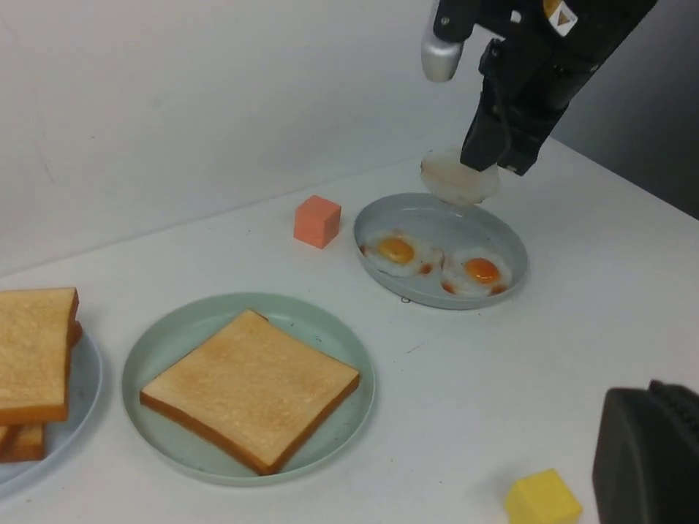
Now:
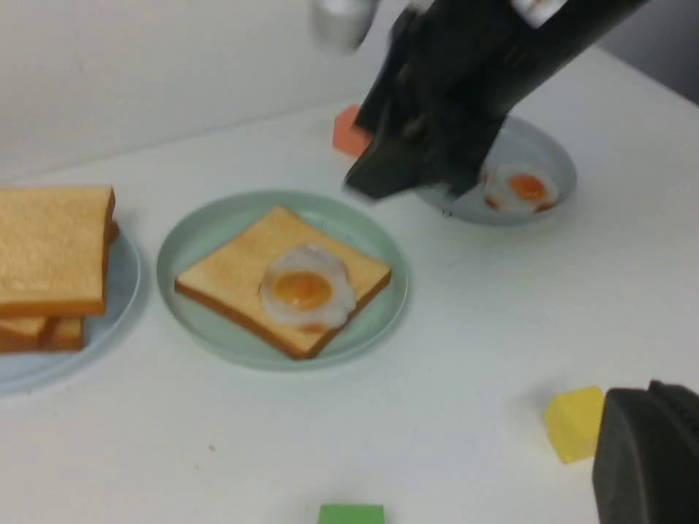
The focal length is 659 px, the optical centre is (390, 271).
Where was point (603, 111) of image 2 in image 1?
[550, 198]
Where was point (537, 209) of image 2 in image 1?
[492, 292]
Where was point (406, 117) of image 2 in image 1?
moved
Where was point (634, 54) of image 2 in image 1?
[576, 143]
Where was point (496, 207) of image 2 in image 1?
[453, 292]
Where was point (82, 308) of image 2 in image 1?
[45, 415]
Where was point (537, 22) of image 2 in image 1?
moved
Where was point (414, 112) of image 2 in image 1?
moved
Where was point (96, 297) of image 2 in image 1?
[59, 402]
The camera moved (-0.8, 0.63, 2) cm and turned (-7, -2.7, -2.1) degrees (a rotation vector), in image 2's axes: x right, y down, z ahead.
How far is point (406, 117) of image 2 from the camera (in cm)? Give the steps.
Same point in image 1: it moved, so can't triangulate
Depth ≈ 33.1 cm
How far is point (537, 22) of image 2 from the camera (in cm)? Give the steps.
Same point in image 1: it moved, so can't triangulate
Depth ≈ 26.6 cm
